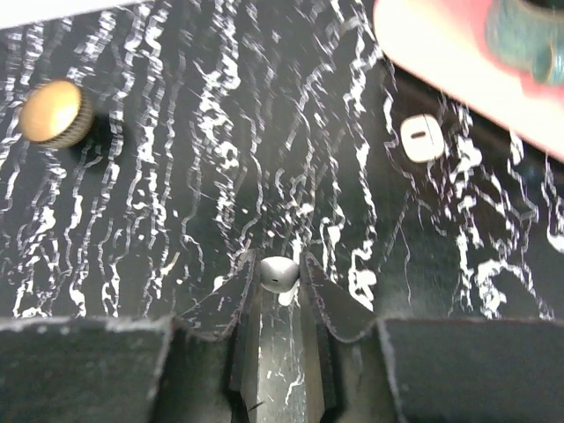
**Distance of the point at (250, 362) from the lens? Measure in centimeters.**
~7.7 centimeters.

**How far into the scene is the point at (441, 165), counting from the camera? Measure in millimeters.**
~417 millimeters.

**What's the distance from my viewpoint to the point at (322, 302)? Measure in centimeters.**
~9.3 centimeters.

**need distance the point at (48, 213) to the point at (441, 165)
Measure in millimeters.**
~574 millimeters.

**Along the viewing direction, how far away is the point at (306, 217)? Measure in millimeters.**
~437 millimeters.

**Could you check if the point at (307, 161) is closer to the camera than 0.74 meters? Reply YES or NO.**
YES.

